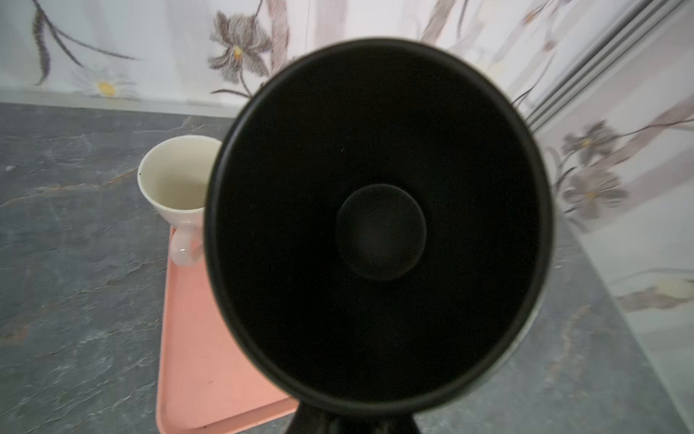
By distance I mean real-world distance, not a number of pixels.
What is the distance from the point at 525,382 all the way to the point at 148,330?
469mm

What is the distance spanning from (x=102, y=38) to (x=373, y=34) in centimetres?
36.9

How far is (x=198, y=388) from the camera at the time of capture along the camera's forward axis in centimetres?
23.6

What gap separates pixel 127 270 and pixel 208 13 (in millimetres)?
313

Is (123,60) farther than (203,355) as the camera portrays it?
Yes

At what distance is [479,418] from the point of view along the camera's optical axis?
0.980 feet

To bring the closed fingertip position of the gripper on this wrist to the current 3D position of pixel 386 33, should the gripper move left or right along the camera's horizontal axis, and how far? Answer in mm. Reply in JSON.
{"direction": "right", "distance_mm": 51}

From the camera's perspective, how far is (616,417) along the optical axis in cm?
35.1

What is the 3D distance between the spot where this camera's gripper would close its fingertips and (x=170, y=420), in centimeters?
24.2

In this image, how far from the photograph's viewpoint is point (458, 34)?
420 mm

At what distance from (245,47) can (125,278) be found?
324 mm

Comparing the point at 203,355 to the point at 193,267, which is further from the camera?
the point at 193,267

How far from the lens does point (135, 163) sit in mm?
317

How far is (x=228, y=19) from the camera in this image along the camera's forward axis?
32.8cm

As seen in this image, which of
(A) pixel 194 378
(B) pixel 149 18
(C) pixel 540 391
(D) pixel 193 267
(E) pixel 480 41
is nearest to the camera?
(A) pixel 194 378

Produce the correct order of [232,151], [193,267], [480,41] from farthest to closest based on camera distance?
[480,41]
[193,267]
[232,151]

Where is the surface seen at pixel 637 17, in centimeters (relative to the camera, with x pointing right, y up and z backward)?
(52.0, 34.0, -44.5)

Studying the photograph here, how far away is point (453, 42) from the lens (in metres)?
0.429

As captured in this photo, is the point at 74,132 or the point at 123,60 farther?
the point at 123,60

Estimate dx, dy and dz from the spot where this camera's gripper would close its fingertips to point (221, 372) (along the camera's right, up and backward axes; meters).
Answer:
(-0.135, -0.099, -0.151)

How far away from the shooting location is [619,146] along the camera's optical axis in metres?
0.499

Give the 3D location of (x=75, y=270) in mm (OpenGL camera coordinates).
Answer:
(-292, -54, -251)

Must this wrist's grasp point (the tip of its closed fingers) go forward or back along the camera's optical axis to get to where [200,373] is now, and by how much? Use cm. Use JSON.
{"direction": "forward", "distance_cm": 14.7}

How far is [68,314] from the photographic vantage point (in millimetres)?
235

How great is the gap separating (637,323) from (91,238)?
0.908m

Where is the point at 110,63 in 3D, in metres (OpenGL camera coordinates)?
(-0.342, 0.196, -0.336)

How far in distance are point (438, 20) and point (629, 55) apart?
41.0 cm
